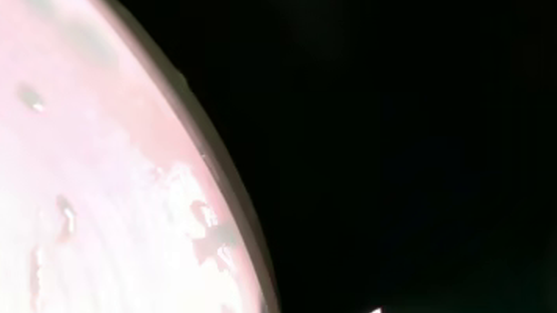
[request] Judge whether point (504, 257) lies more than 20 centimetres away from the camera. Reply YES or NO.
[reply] NO
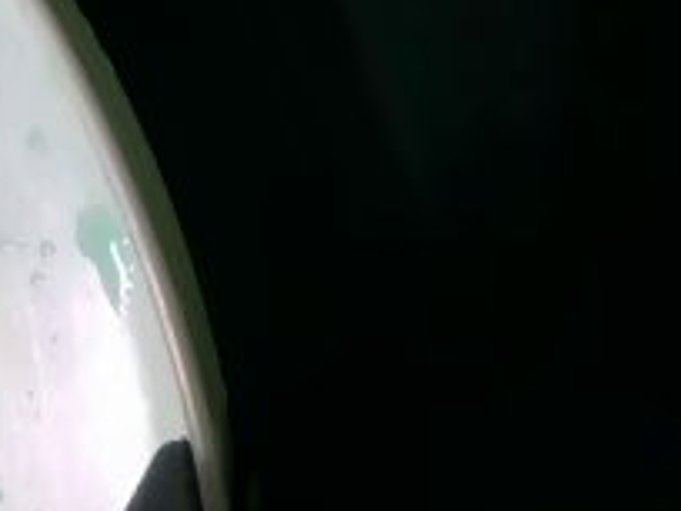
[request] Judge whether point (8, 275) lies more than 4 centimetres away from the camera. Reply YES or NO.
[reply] YES
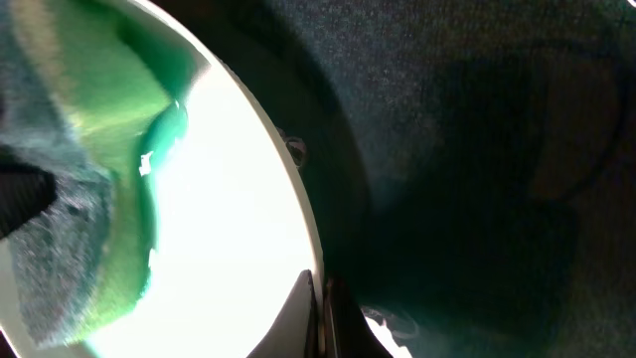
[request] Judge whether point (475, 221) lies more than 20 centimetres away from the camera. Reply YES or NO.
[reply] NO
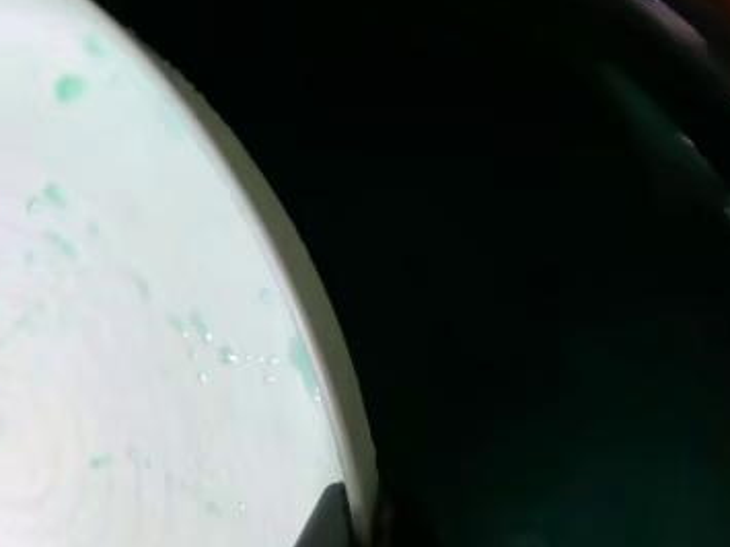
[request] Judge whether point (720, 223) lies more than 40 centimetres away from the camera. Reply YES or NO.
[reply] NO
